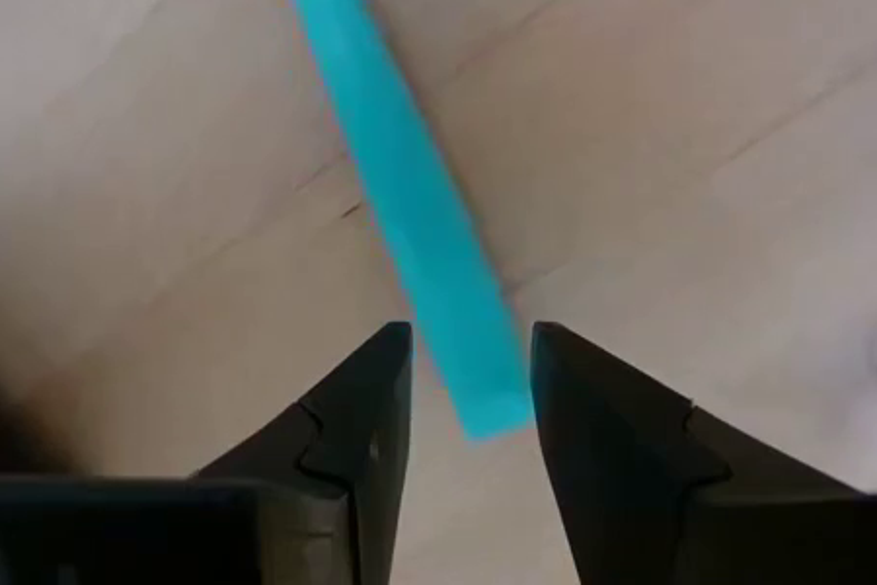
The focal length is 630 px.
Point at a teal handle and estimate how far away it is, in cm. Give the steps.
Pixel: (466, 322)
Edges: (367, 190), (441, 159)
Apparent span = √((441 - 367)² + (190 - 159)²) = 80 px
Actual span ≈ 1.7 cm
Distance from the camera = focal length · actual span / apparent span = 630 · 1.7 / 80 = 13.4 cm
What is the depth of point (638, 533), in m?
0.065
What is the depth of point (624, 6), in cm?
12.4
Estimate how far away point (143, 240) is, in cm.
14.4
